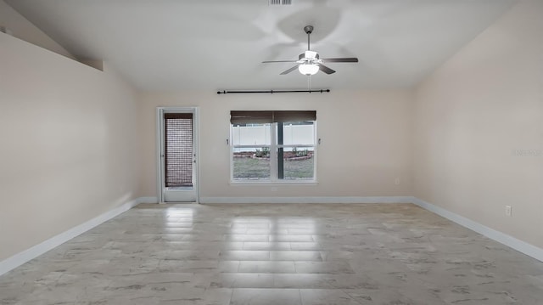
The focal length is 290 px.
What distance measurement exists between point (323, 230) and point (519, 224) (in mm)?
2388

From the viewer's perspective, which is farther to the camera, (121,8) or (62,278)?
(121,8)

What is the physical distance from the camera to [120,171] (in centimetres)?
542

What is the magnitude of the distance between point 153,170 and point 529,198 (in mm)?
6267

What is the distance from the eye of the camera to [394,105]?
615cm

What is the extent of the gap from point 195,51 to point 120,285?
3530 mm

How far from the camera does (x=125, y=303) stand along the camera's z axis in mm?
2346

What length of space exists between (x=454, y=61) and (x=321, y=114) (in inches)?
98.6

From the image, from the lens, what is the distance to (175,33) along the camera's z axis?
4230 mm

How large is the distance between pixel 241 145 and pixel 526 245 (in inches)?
191

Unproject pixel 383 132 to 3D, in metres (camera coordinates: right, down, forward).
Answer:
(2.40, -0.44, 6.17)

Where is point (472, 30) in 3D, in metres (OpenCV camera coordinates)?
(2.82, -1.72, 4.03)

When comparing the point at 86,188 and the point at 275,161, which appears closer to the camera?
the point at 86,188

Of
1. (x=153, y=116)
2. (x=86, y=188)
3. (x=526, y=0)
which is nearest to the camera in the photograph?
(x=526, y=0)

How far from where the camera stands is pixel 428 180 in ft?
18.3

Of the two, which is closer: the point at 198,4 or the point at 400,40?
the point at 198,4

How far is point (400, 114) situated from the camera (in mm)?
6152

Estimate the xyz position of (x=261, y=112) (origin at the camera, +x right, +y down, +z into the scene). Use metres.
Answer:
(-0.21, -0.85, 6.13)

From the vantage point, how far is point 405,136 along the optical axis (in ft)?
20.2

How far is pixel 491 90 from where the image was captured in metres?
3.91

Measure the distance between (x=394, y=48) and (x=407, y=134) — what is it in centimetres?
221

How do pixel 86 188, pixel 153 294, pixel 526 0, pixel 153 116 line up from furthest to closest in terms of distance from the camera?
pixel 153 116, pixel 86 188, pixel 526 0, pixel 153 294

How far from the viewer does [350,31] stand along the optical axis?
4148 mm
